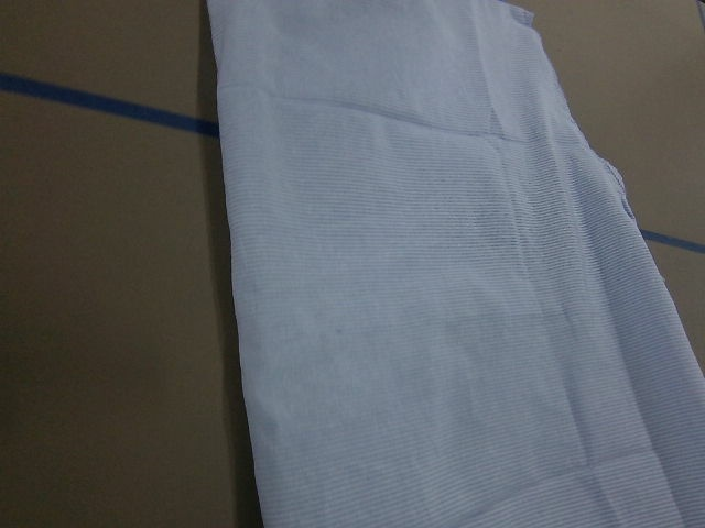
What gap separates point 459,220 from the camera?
1.109 ft

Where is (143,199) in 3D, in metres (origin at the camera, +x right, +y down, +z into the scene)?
(-0.110, -0.036, 0.270)

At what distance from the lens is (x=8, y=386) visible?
220 mm

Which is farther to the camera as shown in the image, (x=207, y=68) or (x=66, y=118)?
(x=207, y=68)

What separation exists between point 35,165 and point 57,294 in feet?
0.217

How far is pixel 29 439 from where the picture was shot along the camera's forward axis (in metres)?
0.219

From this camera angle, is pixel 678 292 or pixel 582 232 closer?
pixel 582 232

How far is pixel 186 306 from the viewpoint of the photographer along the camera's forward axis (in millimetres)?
263

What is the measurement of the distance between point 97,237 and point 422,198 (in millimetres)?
189

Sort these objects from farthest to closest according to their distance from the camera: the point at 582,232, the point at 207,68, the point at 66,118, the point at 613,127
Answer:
the point at 613,127 → the point at 582,232 → the point at 207,68 → the point at 66,118

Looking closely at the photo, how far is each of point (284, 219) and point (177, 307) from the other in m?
0.073

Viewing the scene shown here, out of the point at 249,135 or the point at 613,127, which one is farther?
the point at 613,127

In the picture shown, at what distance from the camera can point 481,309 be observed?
320 mm

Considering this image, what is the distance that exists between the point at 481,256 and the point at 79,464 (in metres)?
0.252

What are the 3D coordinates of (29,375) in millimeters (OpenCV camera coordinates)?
(-143, 48, 225)

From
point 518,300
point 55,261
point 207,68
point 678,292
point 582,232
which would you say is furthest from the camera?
point 678,292

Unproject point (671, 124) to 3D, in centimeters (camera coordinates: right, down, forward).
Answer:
(35.6, -15.9, 57.1)

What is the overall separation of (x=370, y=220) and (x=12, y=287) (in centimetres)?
18.4

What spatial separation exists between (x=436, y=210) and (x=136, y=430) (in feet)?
0.700

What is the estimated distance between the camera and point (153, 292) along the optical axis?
25.9 centimetres

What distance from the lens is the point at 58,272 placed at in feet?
0.791

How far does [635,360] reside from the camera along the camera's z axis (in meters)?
0.367

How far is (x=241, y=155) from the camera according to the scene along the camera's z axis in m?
0.284
